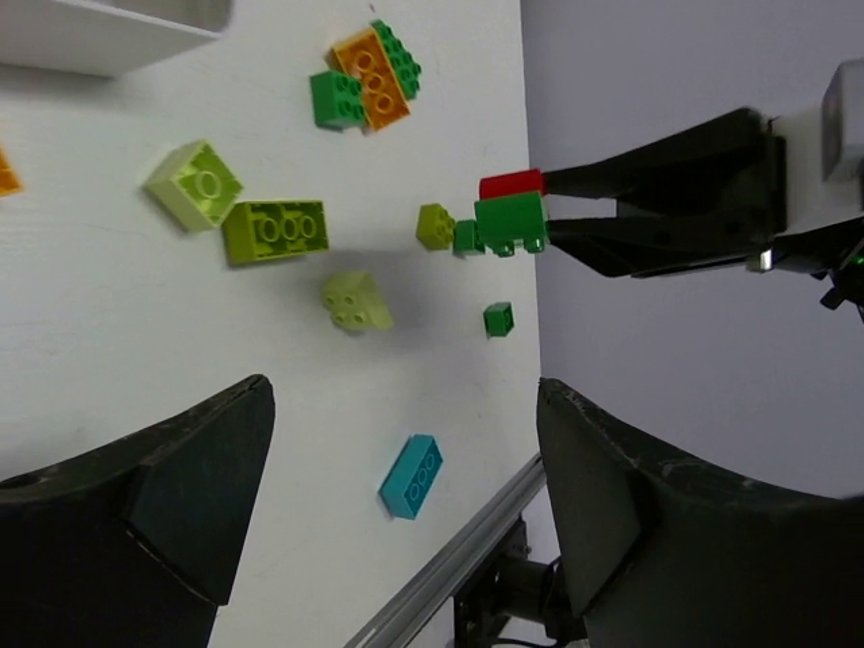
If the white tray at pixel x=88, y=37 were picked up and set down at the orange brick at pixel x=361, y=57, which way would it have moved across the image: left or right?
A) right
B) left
A) right

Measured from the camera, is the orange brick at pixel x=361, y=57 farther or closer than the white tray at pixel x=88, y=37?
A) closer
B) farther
B) farther

